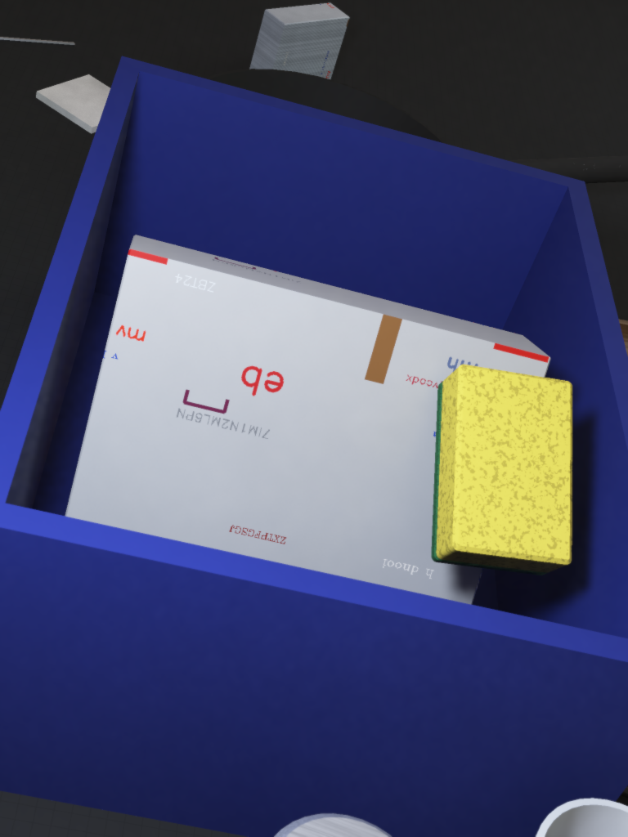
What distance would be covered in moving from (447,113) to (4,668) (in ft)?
2.803

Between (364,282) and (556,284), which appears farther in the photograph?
(364,282)

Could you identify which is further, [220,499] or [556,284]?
[556,284]

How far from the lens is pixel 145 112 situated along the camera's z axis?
80.2 centimetres

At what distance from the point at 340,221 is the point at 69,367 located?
0.202 meters

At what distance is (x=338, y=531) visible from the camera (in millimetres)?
656

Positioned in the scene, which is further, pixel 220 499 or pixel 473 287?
pixel 473 287

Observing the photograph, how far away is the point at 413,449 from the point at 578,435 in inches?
4.26

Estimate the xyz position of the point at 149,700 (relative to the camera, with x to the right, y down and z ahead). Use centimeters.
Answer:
(-6.9, 11.9, 55.1)

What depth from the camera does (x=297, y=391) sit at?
63.5 centimetres

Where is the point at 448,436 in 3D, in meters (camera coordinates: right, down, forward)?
(0.063, 0.009, 0.613)

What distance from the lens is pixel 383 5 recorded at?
1410 millimetres

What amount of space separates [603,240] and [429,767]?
0.682 meters

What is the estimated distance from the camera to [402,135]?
2.675ft

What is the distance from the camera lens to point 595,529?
0.649m

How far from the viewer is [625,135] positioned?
1.328 m

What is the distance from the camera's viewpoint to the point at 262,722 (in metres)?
0.558
